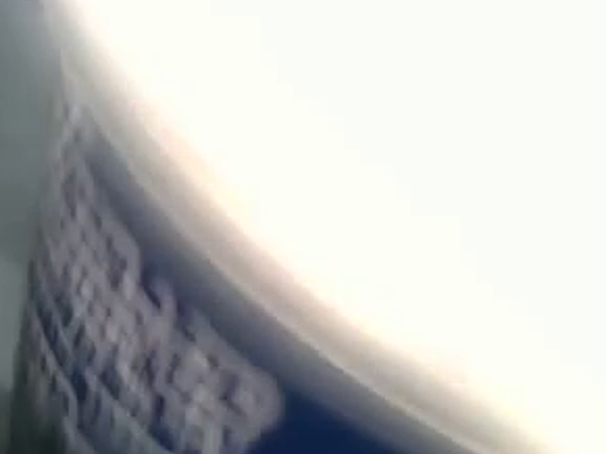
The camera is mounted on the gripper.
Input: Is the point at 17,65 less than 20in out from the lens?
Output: yep
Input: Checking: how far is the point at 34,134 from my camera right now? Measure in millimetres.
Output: About 255mm from the camera.
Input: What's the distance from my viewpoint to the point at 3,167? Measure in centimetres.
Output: Close to 24.2cm.
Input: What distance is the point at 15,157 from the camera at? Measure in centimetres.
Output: Roughly 24.6cm.
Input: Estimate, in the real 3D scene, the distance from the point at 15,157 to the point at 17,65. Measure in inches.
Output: Looks like 1.8in.
